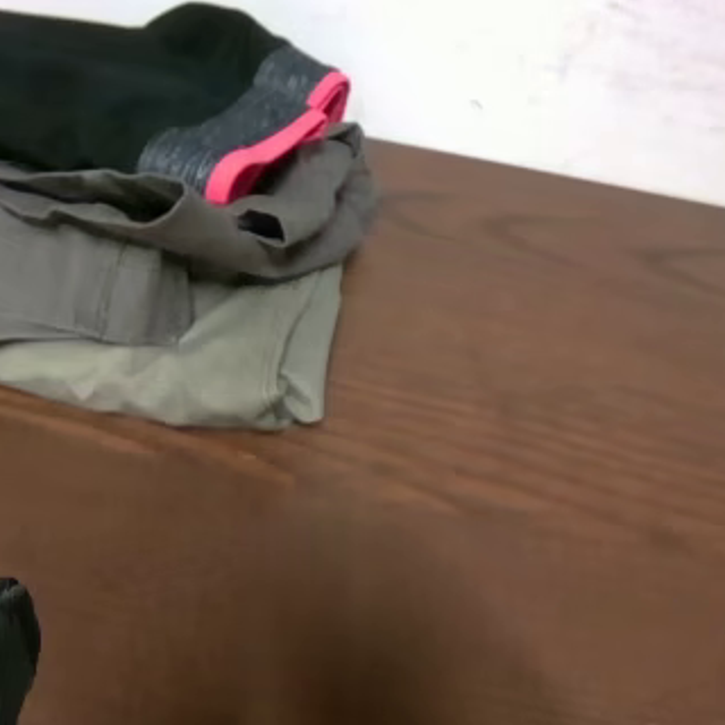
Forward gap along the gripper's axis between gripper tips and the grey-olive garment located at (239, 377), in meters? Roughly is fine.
0.21 m from the fingertips.

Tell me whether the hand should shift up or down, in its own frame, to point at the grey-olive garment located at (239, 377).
Move the gripper down.

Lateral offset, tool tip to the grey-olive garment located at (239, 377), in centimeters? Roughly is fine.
6 cm to the left or so.

